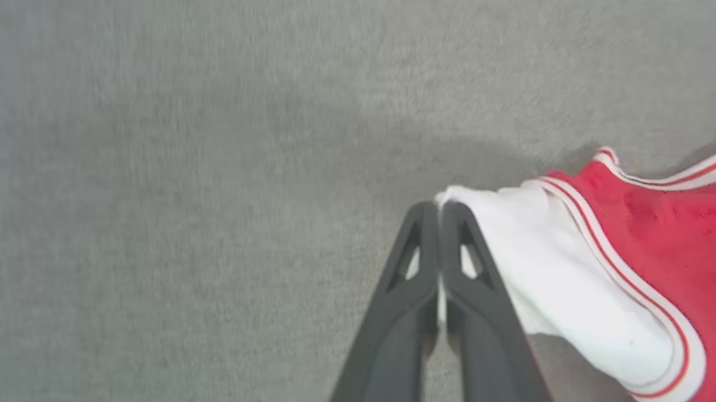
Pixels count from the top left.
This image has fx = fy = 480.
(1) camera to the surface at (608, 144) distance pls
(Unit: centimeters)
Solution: 26.0
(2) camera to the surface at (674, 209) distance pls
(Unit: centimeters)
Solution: 22.7
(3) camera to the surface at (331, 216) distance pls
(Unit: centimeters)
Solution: 24.4
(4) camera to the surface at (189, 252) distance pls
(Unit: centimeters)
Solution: 23.9
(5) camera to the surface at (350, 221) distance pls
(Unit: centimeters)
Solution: 24.5
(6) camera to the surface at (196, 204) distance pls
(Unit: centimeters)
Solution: 24.0
